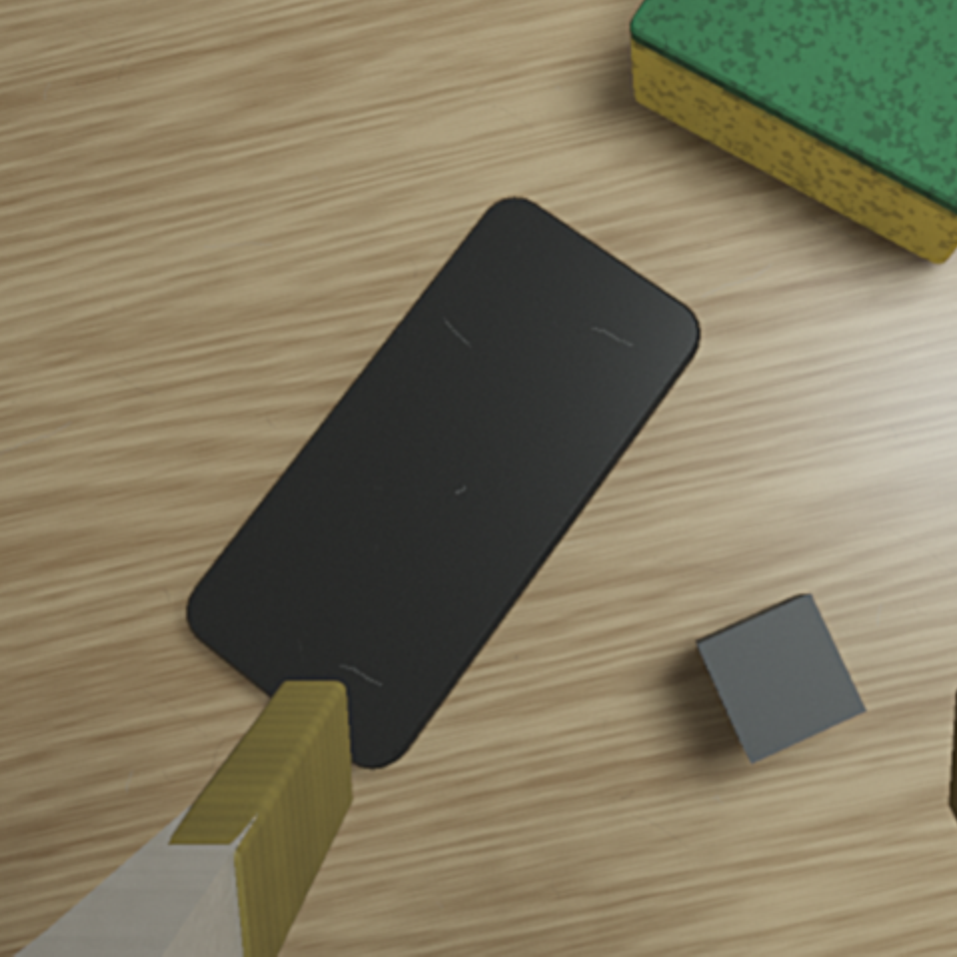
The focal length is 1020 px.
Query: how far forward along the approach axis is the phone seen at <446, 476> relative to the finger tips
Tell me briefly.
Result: Something like 13.5 cm.
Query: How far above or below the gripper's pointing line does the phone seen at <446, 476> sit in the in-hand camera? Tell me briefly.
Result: About 0.3 cm up.
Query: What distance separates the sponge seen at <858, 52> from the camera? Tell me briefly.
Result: Somewhere near 26.4 cm.
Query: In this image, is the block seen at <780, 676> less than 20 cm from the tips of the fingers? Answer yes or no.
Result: Yes
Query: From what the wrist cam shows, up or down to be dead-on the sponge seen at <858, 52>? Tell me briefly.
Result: Move the hand up.
